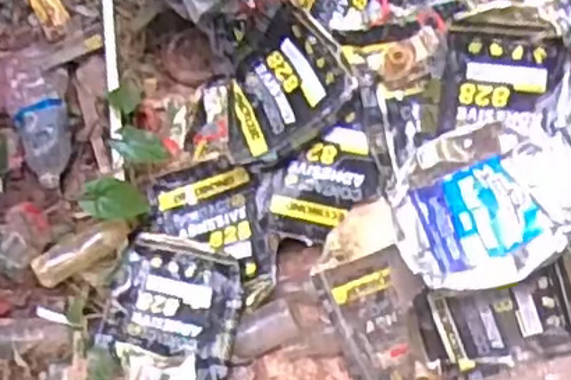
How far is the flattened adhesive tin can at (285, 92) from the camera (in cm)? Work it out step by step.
Edges: (332, 38), (231, 156)
Real size ≈ 24.2 cm
Apparent size = √((332 - 231)² + (156 - 38)²) = 155 px
Focal length ≈ 870 px
Depth = focal length · real size / apparent size = 870 · 24.2 / 155 = 135.8 cm
